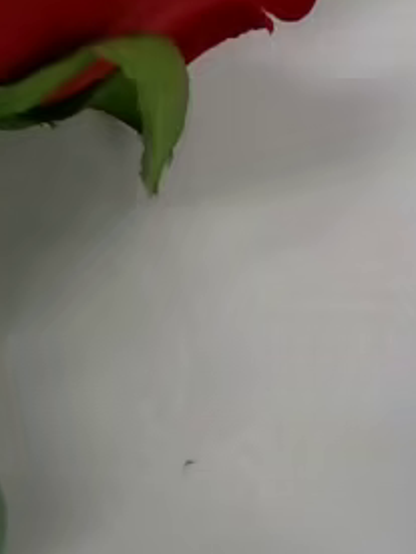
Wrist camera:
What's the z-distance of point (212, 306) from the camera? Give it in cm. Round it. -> ~12 cm
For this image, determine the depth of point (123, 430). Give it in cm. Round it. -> ~12 cm
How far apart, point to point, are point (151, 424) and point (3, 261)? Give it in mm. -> ~33 mm
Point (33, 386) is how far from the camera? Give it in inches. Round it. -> ~5 in
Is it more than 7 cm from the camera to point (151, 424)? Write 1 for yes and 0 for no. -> 1
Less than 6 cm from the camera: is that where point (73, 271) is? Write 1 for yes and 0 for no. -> 0
